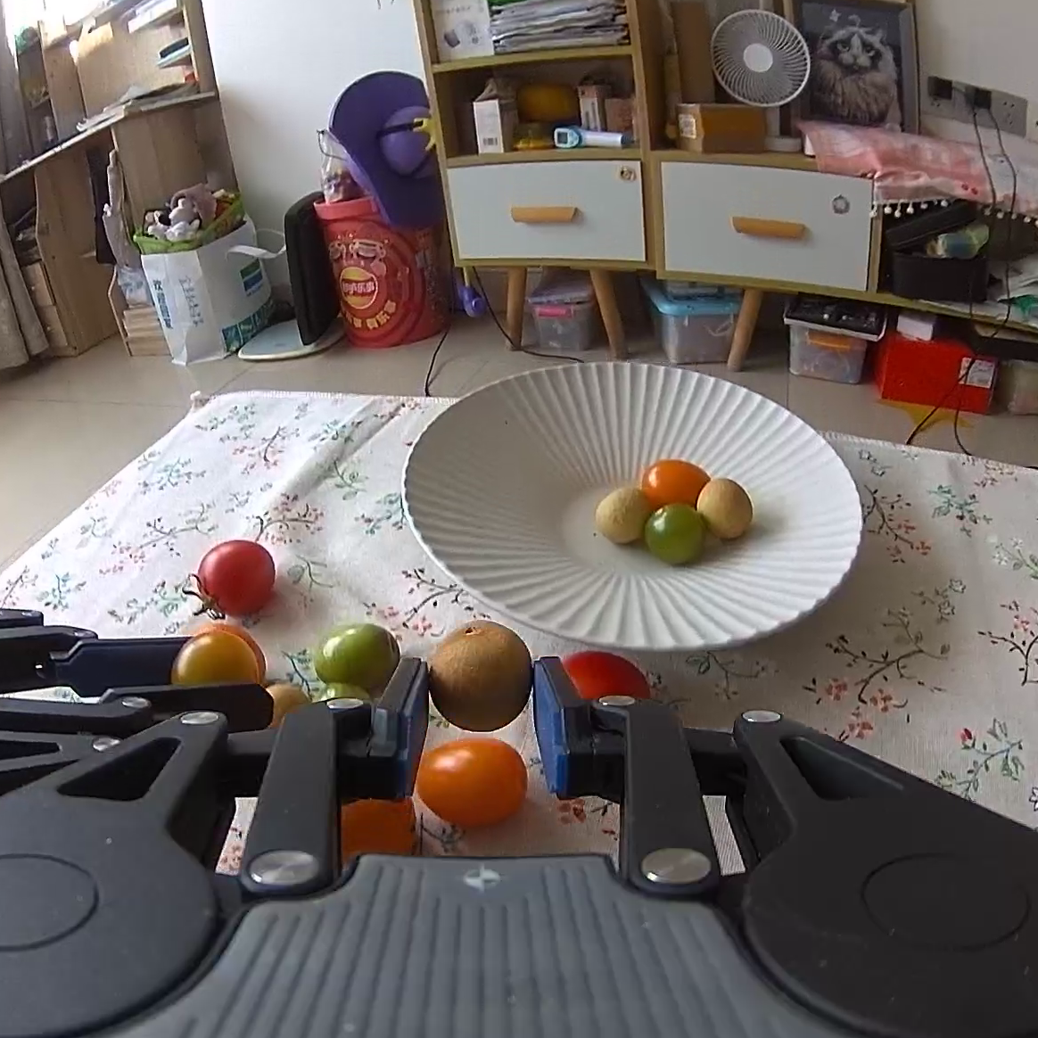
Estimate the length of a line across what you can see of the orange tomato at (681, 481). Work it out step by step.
Real size ≈ 3.2 cm
Endpoints: (640, 485), (707, 480)
Size in the image = √((707 − 640)² + (485 − 480)²) = 67 px
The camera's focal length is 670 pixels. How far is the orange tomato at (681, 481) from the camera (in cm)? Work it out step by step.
Distance = focal length × real size ÷ size in the image = 670 × 3.2 ÷ 67 = 32.0 cm
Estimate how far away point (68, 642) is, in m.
0.18
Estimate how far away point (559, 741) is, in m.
0.10
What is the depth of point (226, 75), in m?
1.36
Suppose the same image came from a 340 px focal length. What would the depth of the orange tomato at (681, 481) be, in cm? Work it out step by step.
Distance = focal length × real size ÷ size in the image = 340 × 3.2 ÷ 67 = 16.2 cm
